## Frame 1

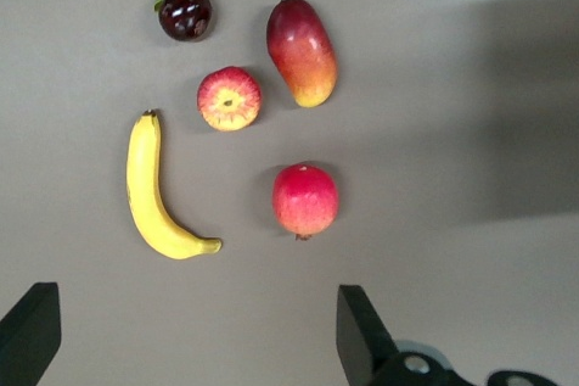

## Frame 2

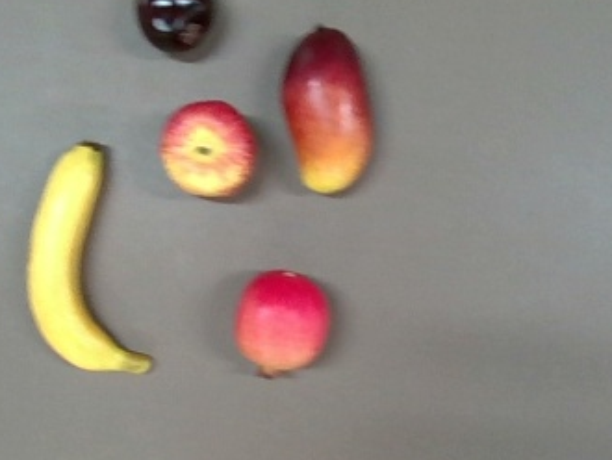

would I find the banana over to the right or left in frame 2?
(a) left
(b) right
a
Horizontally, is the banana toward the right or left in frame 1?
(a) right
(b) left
b
